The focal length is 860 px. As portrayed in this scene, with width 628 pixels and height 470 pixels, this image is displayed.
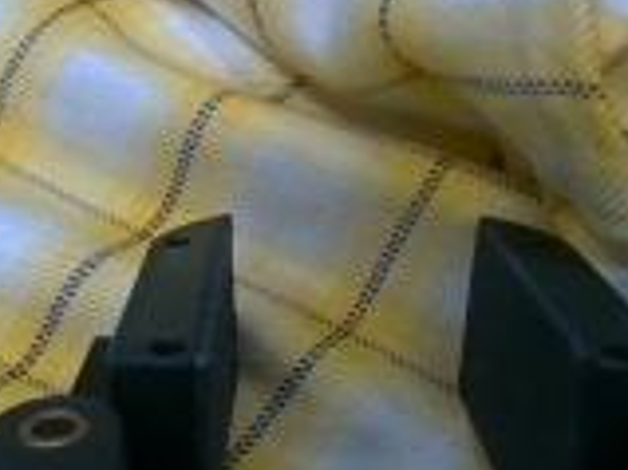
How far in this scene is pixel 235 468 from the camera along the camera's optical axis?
0.316 ft

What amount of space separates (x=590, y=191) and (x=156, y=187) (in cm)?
6.1

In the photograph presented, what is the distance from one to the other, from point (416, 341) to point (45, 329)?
49mm

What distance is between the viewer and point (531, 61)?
3.50 inches

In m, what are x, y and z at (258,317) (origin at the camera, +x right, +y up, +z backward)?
(-0.007, -0.010, -0.103)

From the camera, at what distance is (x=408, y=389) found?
93 mm

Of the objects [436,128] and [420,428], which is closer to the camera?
[420,428]

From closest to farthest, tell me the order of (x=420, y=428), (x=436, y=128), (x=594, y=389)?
(x=594, y=389), (x=420, y=428), (x=436, y=128)

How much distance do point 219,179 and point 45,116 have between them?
0.093 ft

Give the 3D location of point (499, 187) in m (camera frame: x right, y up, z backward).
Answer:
(0.021, 0.005, -0.099)

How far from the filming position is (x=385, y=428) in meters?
0.094

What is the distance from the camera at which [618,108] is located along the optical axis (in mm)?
83

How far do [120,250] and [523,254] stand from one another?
0.184 ft

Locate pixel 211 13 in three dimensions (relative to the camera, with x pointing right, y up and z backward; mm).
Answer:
(-16, 35, -135)

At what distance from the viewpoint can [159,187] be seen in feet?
0.399

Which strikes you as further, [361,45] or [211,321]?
[361,45]

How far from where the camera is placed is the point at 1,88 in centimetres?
12.7

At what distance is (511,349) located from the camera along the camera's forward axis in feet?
0.269

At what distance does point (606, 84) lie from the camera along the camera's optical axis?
8.2cm

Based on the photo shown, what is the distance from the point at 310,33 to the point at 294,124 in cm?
1.3

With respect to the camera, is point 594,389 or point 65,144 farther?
point 65,144

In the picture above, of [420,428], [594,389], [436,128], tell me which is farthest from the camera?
[436,128]

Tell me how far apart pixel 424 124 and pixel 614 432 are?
57mm
